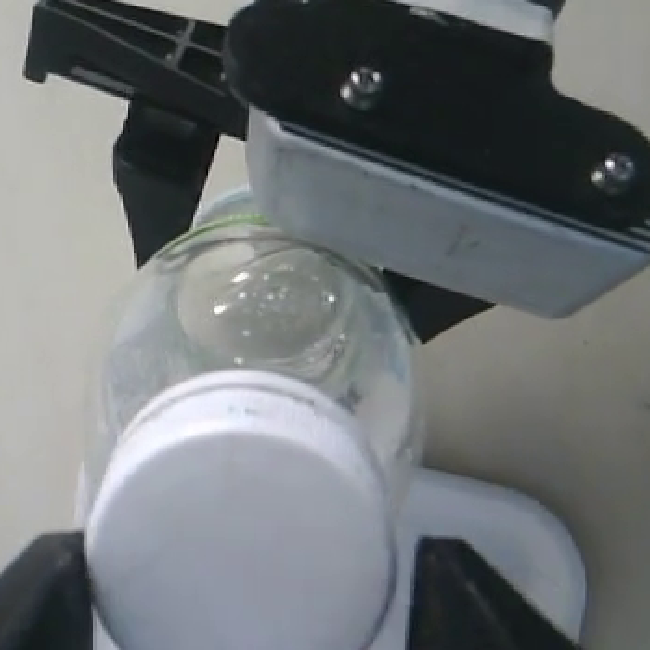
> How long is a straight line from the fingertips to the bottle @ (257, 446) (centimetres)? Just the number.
2.5
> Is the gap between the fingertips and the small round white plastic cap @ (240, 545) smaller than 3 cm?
Yes
